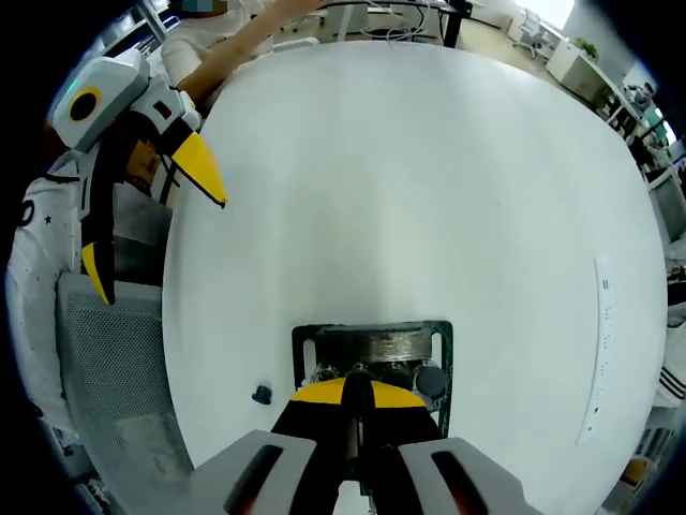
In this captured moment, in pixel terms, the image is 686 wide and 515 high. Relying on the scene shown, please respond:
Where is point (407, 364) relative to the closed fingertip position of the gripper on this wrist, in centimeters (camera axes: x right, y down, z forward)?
(3.3, 0.0, 1.7)

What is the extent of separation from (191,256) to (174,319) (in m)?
0.08

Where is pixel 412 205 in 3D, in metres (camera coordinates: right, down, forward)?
(0.057, -0.065, 0.207)

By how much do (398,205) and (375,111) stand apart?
13.9 cm

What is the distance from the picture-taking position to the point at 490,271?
0.19 metres

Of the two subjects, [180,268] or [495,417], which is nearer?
[495,417]

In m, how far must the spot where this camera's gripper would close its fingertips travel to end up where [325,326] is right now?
0.07

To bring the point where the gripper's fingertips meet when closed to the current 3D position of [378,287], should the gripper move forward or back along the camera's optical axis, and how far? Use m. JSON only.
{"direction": "forward", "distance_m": 0.072}

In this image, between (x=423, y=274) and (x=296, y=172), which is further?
(x=296, y=172)

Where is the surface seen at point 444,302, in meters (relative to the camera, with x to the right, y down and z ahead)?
(0.082, 0.026, 0.192)

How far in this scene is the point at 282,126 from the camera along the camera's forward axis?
23.4cm

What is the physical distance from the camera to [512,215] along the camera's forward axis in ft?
0.66

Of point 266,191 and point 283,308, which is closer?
point 283,308

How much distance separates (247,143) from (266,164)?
0.06 metres

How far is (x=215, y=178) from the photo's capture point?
0.331ft

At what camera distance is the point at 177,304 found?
0.21 meters

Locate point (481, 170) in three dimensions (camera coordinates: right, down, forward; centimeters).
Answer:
(14.6, -11.7, 21.0)

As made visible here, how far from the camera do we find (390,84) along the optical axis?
23.9cm

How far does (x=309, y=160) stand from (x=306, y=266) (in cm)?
11.7

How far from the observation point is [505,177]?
0.680 ft

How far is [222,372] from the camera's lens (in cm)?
19.2

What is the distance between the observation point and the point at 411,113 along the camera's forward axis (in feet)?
0.74

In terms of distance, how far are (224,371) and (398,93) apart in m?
0.40

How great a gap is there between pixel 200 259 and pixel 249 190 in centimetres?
9.3

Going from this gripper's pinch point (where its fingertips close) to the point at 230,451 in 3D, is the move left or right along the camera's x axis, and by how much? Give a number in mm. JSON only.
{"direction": "left", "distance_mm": 39}
